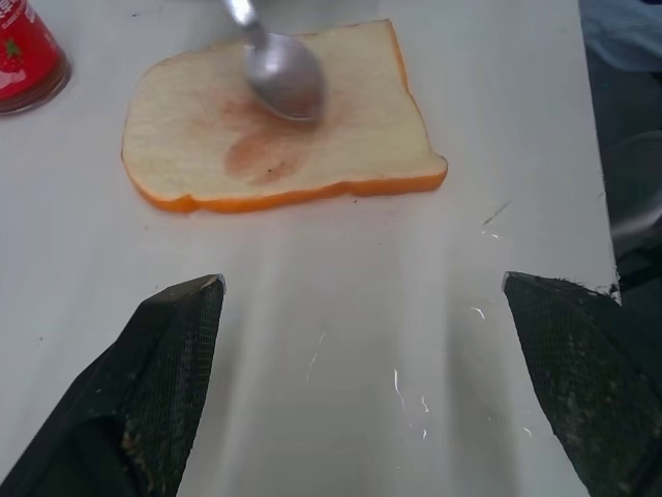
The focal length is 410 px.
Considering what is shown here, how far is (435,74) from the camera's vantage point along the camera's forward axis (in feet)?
0.66

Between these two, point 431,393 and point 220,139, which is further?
point 220,139

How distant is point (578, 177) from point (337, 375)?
12.6 centimetres

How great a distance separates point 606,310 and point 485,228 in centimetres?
8.8

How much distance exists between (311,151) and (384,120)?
0.04 m

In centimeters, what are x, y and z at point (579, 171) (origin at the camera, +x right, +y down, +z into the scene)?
(10.3, -3.4, 16.7)

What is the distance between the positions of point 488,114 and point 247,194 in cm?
11.5

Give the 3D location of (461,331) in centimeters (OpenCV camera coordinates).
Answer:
(4.5, 2.7, 13.8)

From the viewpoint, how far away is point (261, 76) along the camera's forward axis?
0.16 m

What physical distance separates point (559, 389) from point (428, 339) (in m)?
0.06

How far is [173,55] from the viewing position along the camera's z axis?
23.0 cm

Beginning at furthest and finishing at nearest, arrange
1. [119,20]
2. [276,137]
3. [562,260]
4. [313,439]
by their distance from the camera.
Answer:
1. [119,20]
2. [276,137]
3. [562,260]
4. [313,439]

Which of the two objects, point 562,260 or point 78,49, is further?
point 78,49

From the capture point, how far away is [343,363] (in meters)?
0.14

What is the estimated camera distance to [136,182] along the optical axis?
0.557 ft

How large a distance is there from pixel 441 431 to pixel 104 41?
0.27 metres

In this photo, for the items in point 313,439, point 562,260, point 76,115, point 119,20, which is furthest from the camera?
point 119,20

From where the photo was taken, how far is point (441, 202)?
16.4cm

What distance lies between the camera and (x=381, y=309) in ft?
0.47

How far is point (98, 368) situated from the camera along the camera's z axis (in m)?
0.06

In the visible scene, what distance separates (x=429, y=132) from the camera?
0.603 feet

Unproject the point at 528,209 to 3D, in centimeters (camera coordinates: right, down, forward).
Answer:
(7.8, -1.7, 16.0)

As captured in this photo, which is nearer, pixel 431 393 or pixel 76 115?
pixel 431 393
